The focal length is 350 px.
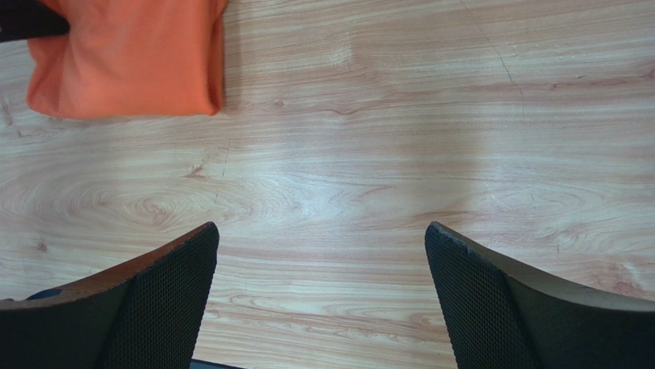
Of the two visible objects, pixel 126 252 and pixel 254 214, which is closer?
pixel 254 214

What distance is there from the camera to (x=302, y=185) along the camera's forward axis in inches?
12.07

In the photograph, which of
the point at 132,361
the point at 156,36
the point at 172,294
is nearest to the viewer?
the point at 132,361

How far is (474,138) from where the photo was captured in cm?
25.7

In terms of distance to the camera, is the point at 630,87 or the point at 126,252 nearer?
the point at 630,87

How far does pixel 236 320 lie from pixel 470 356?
0.29 metres

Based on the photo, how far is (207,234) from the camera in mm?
133

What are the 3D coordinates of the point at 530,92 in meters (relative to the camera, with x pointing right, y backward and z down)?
(0.141, -0.241, -0.063)

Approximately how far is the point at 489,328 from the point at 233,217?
0.28m

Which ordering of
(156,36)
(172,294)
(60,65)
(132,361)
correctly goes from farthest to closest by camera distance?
(60,65), (156,36), (172,294), (132,361)

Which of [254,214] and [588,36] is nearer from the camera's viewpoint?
[588,36]

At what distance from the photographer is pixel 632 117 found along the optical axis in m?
0.23

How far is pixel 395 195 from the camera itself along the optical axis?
0.28 metres

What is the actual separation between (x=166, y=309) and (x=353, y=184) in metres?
0.21

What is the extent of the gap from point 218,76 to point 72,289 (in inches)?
10.57

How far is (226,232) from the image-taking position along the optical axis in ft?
1.11

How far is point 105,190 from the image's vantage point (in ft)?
1.26

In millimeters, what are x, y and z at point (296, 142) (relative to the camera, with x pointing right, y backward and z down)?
(-27, -303, -36)

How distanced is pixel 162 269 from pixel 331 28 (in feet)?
0.79

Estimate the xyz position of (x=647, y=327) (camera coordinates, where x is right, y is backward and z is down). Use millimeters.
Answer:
(44, -48, 19)

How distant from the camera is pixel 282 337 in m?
0.34

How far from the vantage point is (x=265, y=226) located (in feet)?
1.06

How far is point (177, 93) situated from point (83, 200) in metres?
0.20
